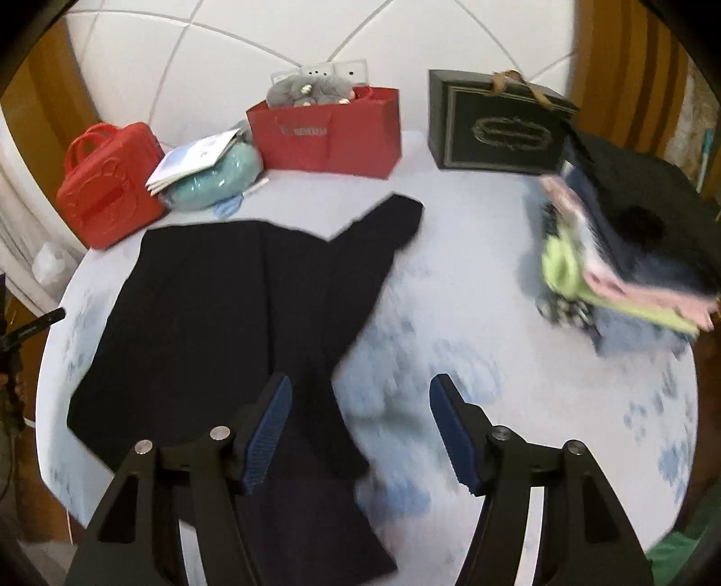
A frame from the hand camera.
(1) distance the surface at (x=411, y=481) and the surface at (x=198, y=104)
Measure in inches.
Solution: About 38.5 inches apart.
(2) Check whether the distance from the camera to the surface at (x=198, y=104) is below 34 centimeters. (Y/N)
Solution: N
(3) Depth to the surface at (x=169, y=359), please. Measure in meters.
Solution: That's 0.304 meters.
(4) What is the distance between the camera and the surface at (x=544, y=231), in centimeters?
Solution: About 35.8 centimeters.
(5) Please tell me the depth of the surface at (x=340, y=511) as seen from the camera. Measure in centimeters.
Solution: Depth: 19.8 centimeters.
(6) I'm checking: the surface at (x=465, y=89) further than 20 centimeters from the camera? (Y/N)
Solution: Y
